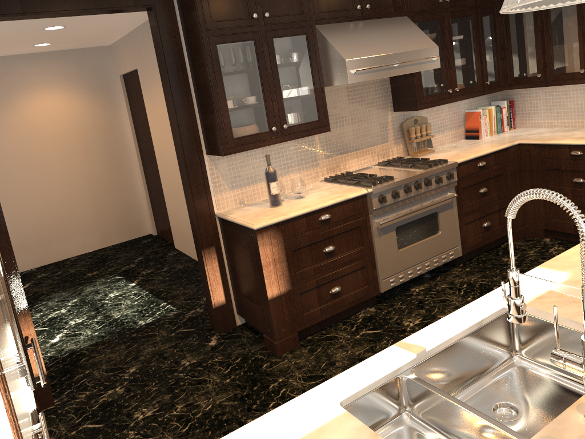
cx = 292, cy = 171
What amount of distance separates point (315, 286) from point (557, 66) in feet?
9.60

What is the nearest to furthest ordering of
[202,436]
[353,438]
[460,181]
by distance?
[353,438], [202,436], [460,181]

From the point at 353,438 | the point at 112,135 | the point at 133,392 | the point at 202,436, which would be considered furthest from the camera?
the point at 112,135

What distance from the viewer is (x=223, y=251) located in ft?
12.4

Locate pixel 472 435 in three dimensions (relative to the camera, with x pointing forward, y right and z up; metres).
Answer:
(1.28, 0.46, -0.67)

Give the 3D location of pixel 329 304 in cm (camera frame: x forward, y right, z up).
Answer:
(356, 26, -93)

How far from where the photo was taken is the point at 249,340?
3.61m

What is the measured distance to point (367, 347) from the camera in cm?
328

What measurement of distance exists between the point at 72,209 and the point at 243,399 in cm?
445

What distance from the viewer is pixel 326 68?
3708 mm

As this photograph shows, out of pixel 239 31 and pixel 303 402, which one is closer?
pixel 303 402

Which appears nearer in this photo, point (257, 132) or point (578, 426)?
point (578, 426)

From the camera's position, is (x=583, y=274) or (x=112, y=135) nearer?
(x=583, y=274)

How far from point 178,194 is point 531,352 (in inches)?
174

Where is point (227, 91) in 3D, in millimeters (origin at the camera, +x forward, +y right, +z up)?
(3377, -434, 540)

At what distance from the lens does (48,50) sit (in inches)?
240

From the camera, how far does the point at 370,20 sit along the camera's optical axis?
3.96 m

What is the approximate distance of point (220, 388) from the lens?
3.08 metres

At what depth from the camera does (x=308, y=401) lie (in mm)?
1362

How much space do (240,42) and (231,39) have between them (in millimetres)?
68

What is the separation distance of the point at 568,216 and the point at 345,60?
2465mm

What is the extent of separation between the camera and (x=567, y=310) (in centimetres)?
160

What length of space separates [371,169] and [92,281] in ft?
10.7
